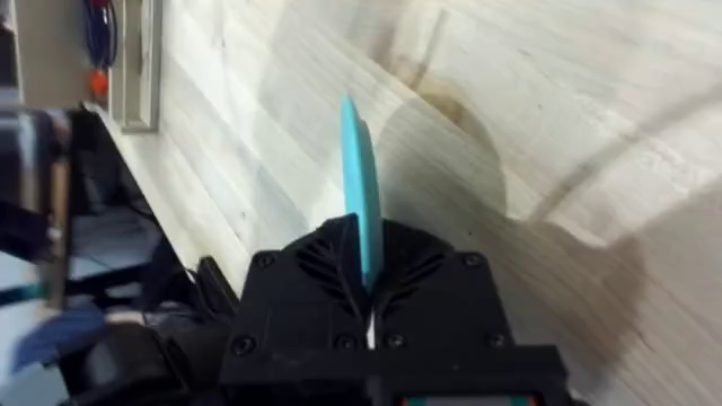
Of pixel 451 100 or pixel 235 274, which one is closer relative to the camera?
pixel 451 100

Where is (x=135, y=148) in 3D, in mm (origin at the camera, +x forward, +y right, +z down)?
(591, -330, -70)

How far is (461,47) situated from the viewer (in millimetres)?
215

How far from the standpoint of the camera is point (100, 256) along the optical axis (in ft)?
8.325

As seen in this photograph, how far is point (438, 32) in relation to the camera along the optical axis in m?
0.223

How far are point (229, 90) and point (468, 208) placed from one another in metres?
0.267

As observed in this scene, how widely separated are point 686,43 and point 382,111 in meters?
0.152

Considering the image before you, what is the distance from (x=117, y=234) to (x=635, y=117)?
2.894 metres

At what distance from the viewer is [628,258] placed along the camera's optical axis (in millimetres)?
176

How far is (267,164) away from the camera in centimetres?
35.8

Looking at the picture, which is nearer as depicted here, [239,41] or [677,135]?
[677,135]

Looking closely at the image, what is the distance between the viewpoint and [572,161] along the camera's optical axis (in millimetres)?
186

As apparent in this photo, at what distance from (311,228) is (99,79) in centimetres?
40.4

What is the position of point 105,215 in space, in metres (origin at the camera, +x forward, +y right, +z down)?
(2.454, -1.551, 0.112)

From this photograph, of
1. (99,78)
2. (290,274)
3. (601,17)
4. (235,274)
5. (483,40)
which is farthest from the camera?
(99,78)

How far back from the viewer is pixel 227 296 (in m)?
0.430

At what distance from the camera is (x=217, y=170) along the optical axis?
0.426m
